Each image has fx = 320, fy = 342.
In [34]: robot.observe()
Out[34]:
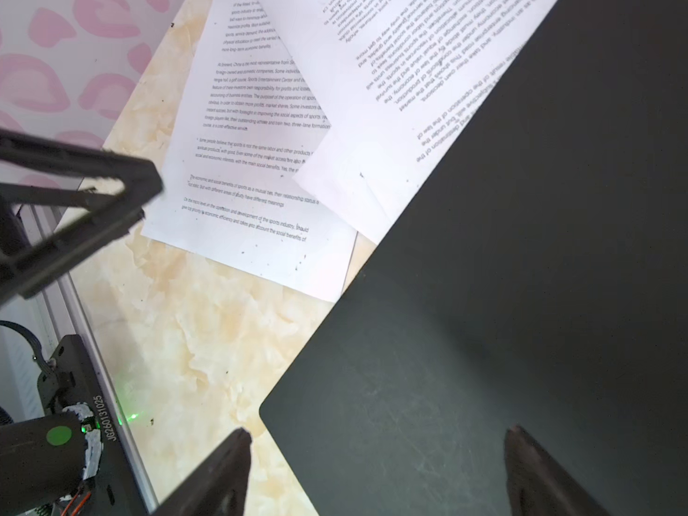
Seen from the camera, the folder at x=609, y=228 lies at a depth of 133 mm.
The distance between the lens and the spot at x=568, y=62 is 150 mm.
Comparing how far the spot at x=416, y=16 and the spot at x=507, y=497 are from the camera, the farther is the spot at x=416, y=16.
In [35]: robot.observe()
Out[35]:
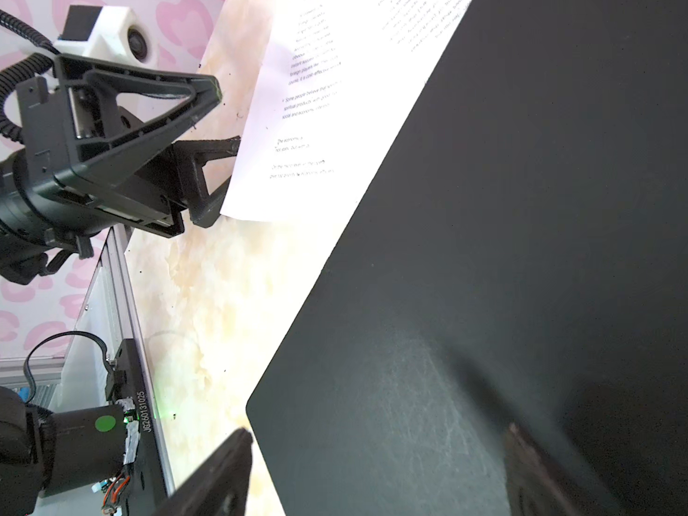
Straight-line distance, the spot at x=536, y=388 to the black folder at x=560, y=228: 55 mm.
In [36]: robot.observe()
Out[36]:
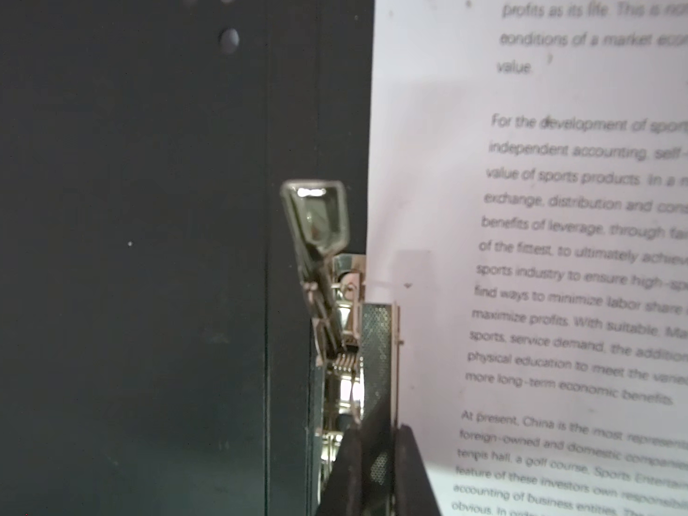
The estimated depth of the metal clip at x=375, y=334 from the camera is 89 mm.
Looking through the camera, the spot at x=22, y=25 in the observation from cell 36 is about 143 mm away.
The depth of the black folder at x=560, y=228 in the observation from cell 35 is 108 mm.
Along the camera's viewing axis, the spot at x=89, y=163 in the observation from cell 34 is 145 mm out.
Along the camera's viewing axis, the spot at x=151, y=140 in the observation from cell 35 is 183 mm out.
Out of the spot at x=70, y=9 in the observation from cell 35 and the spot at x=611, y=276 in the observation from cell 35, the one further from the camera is the spot at x=70, y=9 in the observation from cell 35.
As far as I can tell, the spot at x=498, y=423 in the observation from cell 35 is 112 mm from the camera.
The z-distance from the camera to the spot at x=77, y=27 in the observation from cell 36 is 135 mm.
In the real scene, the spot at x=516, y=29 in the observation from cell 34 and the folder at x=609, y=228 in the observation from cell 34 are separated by 114 mm, point to point.
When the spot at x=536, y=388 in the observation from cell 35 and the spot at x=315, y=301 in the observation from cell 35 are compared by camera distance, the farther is the spot at x=315, y=301 in the observation from cell 35.
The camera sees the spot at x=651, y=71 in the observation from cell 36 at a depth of 80 mm.
